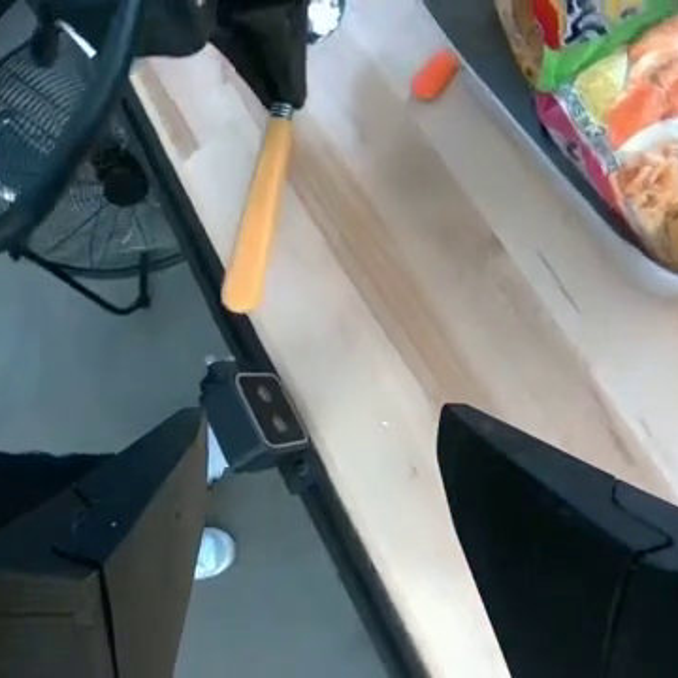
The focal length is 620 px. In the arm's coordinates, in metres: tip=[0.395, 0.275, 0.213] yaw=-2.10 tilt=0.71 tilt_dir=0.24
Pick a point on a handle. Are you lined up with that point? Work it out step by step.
Handle: at (257, 189)
Spot straight below the gripper: (530, 426)
Offset right in the picture: about -0.104 m
Offset up in the picture: about 0.111 m
Picture right, in the arm's axes = (cos(yaw), sin(yaw)) = (cos(-2.10), sin(-2.10)) = (-0.505, -0.863)
Picture up, in the arm's axes = (-sin(yaw), cos(yaw)) = (0.863, -0.505)
Move = offset right * picture right + offset up * picture up = -0.104 * (-0.505, -0.863) + 0.111 * (0.863, -0.505) = (0.148, 0.034) m
Target = tip + move = (0.395, 0.275) + (0.148, 0.034) = (0.543, 0.309) m
Distance to move = sqrt(0.148^2 + 0.034^2) = 0.152 m
Lined up (within 0.02 m)? 0.152 >= 0.02, so no
